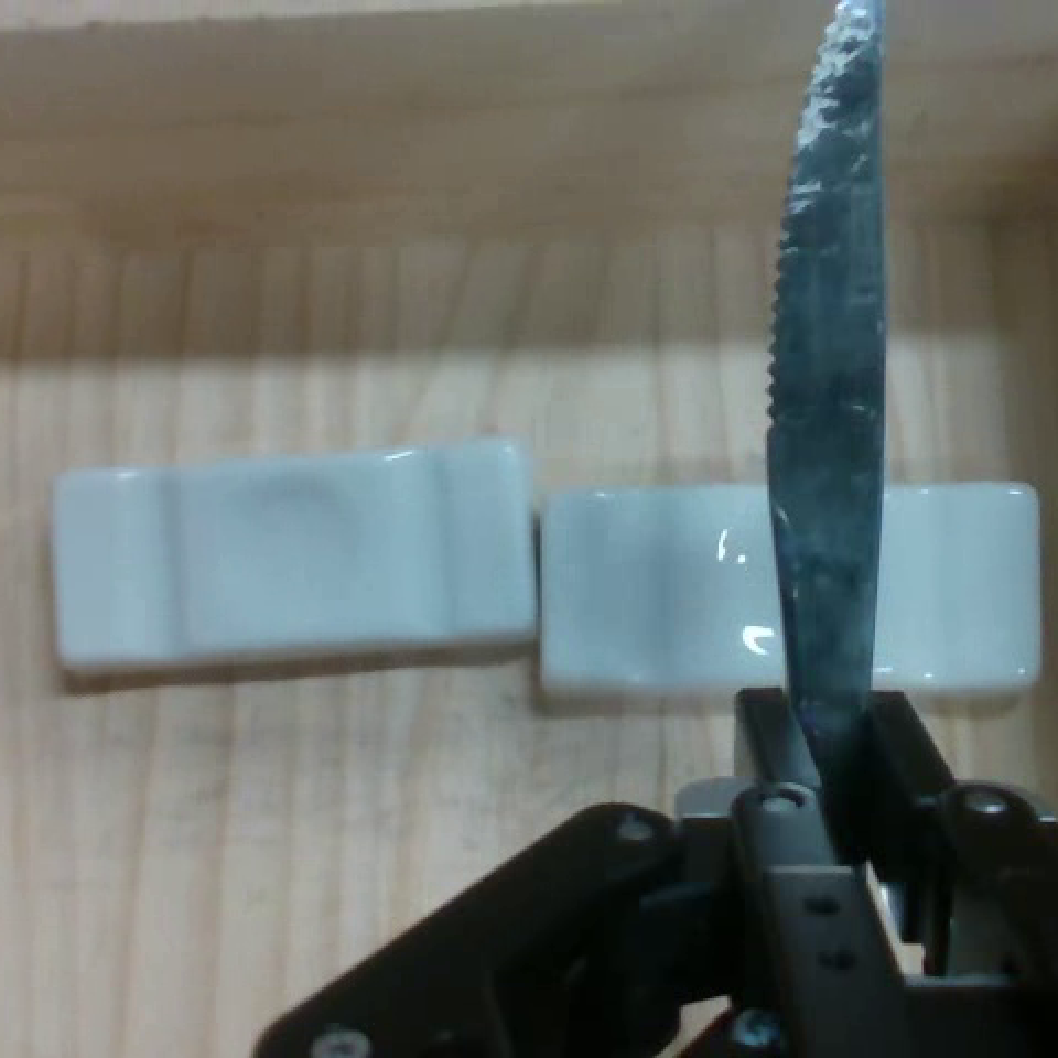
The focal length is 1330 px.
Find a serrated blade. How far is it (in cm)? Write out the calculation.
Pixel: (832, 298)
Endpoints: (773, 412), (883, 414)
Size in the image = √((883 - 773)² + (414 - 412)²) = 110 px
Physical size ≈ 1.4 cm
Depth = focal length · physical size / size in the image = 1330 · 1.4 / 110 = 16.9 cm
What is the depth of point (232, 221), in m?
0.317
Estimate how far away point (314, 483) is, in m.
0.293
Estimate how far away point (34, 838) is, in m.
0.299
